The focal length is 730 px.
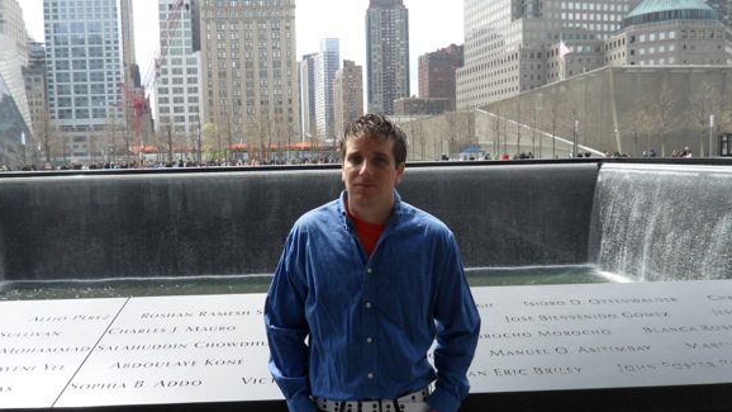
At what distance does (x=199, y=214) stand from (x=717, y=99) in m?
40.0

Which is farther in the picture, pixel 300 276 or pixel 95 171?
pixel 95 171

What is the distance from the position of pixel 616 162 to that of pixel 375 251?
12627 mm

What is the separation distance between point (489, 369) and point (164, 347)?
1408mm

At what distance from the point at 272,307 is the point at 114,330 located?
141 cm

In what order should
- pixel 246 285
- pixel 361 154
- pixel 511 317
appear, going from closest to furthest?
1. pixel 361 154
2. pixel 511 317
3. pixel 246 285

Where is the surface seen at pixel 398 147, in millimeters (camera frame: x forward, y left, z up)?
(2277, -101, 181)

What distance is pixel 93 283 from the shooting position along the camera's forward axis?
13.0 metres

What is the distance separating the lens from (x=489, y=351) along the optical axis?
313 cm

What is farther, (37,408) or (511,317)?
(511,317)

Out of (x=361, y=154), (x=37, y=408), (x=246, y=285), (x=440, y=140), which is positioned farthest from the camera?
(x=440, y=140)

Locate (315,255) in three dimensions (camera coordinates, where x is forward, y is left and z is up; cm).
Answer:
(222, 15, -15)

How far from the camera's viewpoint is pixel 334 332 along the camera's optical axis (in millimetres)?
2242

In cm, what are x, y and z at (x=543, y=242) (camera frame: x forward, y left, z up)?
(1373, -334, -69)

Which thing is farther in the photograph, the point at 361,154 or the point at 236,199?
the point at 236,199

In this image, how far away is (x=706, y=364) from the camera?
303 centimetres

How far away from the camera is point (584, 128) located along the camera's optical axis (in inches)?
1813

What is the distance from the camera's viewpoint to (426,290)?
2241mm

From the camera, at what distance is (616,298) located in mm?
3725

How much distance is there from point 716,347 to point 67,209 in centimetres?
1271

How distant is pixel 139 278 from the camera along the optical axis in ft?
43.6

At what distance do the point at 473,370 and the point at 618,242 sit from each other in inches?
416

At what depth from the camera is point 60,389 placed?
2.91 metres
